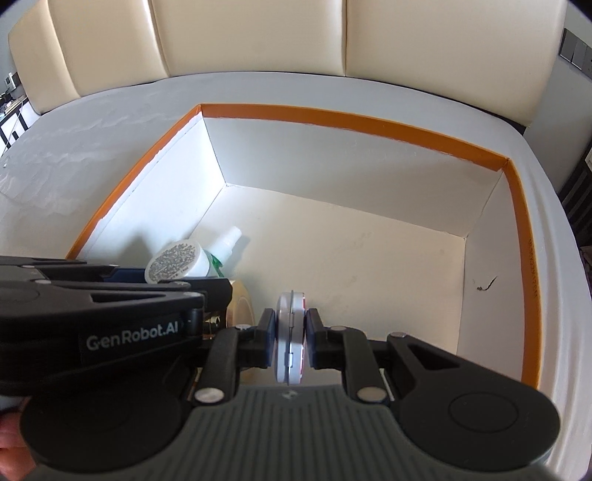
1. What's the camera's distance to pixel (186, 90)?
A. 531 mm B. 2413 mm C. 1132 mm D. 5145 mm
A.
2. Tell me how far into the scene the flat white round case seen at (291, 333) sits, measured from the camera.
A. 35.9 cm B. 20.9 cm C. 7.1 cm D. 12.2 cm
D.
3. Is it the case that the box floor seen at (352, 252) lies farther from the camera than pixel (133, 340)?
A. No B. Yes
B.
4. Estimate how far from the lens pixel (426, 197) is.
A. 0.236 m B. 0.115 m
A.
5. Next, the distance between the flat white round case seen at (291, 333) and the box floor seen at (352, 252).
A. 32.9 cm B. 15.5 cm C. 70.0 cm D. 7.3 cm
B.
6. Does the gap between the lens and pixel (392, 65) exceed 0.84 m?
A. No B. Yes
A.
